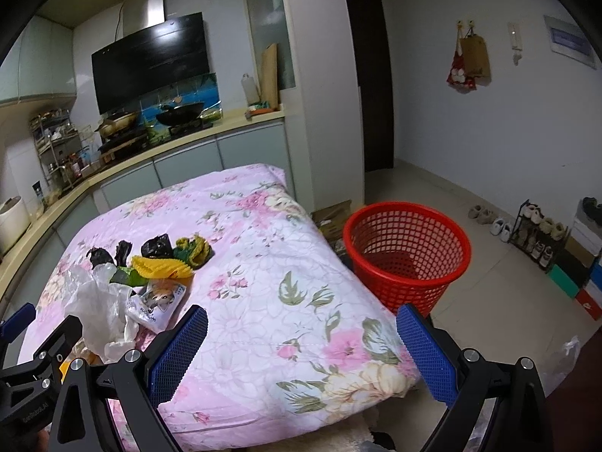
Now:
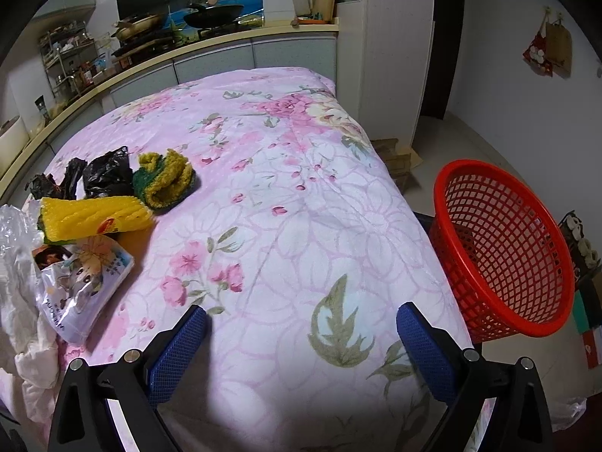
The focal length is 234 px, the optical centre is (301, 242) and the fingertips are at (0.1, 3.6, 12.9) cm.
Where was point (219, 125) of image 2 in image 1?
[216, 219]
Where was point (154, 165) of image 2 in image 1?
[187, 244]
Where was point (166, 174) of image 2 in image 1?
[198, 248]
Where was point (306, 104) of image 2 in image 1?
[264, 197]
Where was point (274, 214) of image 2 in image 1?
[256, 257]
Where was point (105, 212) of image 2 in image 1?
[173, 267]
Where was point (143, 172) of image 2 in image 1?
[180, 248]
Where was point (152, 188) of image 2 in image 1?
[192, 256]
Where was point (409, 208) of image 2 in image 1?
[323, 243]
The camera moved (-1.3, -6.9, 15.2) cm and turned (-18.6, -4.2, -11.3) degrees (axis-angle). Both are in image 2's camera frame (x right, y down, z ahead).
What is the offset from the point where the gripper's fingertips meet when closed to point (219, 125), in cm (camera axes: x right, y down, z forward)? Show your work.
Match in image 1: (216, 219)
Lens distortion: too large to triangulate
Estimated depth ~ 21.5 cm
Right of the camera ~ -8.6 cm
Down from the camera ~ -12.3 cm
Offset = (right, down, depth) - fingertips = (-8.6, -12.3, 21.5) - (0.1, 3.6, 12.9) = (-8.7, -15.9, 8.6) cm
Between the fingers? no
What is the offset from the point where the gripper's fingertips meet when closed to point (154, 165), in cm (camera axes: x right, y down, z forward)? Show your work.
Match in image 1: (187, 244)
Lens distortion: too large to triangulate
Estimated depth ~ 15.4 cm
Right of the camera ~ -11.8 cm
Down from the camera ~ -6.2 cm
Offset = (right, down, depth) - fingertips = (-11.8, -6.2, 15.4) - (0.1, 3.6, 12.9) = (-11.9, -9.8, 2.5) cm
Between the fingers? no
